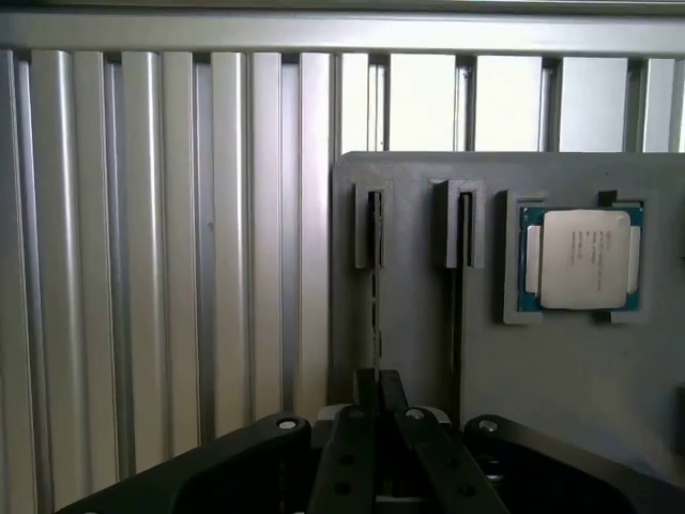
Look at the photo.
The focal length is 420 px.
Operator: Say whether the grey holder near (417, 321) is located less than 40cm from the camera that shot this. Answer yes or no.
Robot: yes
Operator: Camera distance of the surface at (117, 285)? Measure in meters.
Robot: around 0.20m
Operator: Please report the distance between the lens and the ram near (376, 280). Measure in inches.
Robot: around 7in
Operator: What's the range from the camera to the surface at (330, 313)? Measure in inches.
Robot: around 8in
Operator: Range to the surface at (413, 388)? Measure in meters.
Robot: around 0.19m
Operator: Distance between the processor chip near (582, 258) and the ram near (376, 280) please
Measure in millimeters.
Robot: around 87mm
